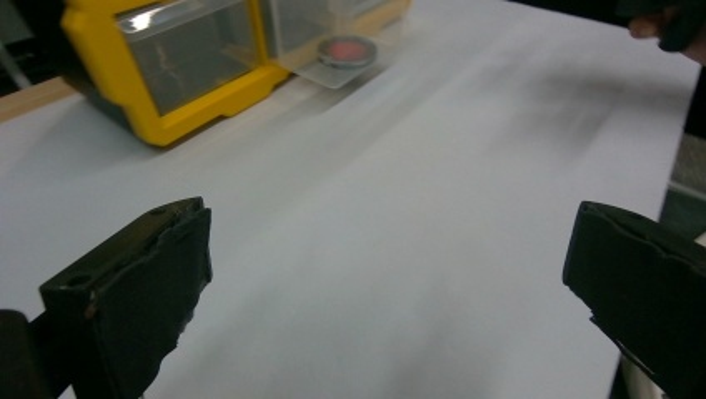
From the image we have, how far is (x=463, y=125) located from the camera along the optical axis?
0.33 m

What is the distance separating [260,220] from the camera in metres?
0.26

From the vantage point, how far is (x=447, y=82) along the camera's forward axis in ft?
1.27

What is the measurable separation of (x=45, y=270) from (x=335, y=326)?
0.19m

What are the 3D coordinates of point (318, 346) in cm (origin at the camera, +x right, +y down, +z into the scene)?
(-1.9, 8.0, 19.7)

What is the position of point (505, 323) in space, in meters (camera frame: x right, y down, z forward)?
(0.087, 0.071, 0.206)

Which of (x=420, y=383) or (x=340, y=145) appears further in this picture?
(x=340, y=145)

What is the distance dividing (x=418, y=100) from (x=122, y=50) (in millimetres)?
252

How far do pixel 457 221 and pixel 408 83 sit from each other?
0.19 metres

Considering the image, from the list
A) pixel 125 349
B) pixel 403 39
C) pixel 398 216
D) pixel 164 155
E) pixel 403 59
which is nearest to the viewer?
pixel 125 349

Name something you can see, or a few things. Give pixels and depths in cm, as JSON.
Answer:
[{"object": "disc", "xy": [348, 50], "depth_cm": 31.6}]

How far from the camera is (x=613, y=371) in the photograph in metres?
0.19

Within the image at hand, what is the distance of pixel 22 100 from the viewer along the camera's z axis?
358mm

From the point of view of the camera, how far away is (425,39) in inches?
18.04

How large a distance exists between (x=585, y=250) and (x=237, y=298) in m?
0.19

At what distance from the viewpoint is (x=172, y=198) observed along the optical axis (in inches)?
10.62

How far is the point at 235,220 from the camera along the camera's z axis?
0.26 metres

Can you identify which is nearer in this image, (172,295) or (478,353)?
(172,295)
